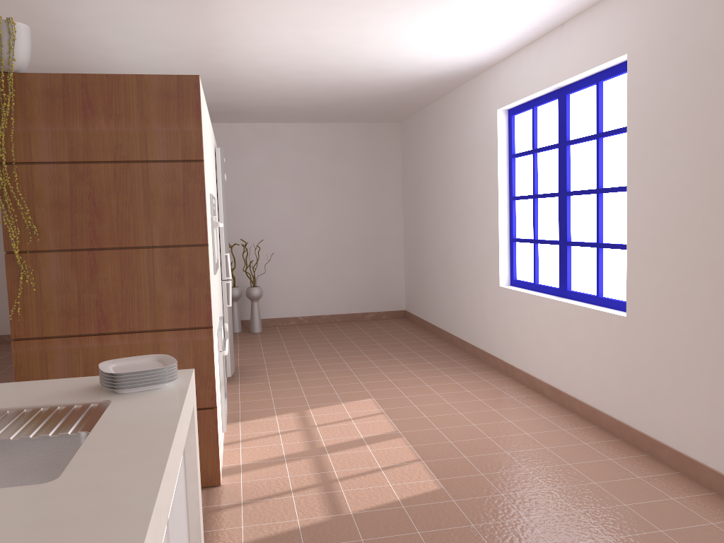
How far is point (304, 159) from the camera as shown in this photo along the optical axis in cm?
775

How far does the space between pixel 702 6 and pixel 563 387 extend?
7.97 ft

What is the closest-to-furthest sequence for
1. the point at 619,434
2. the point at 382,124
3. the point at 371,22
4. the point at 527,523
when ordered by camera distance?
the point at 527,523 → the point at 619,434 → the point at 371,22 → the point at 382,124

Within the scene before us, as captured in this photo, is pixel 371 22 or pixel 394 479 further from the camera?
pixel 371 22

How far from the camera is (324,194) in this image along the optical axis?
783 cm

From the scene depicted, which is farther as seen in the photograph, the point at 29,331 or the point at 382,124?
the point at 382,124

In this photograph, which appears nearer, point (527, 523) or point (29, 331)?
point (527, 523)

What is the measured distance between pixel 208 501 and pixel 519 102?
11.6 ft

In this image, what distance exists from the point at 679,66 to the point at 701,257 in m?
0.92

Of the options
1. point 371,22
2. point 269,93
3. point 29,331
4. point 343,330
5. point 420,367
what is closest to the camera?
point 29,331

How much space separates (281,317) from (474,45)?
14.5 ft

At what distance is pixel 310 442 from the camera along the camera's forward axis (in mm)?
3681

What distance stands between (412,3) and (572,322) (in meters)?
2.20

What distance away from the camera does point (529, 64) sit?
448 centimetres

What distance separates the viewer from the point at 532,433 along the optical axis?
12.2ft

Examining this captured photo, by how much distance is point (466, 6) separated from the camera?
3609 mm

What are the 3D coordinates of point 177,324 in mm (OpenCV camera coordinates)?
(-889, 253, 3014)

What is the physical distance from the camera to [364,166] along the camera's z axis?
25.9ft

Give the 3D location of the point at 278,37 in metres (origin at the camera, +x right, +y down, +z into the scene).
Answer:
(-0.55, -1.53, 4.08)

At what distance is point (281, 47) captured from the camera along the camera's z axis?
434cm

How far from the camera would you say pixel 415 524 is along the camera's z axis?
8.73 feet

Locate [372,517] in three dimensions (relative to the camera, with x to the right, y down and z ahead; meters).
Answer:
(0.05, 1.07, 2.74)

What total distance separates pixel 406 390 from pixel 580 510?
2.08 m
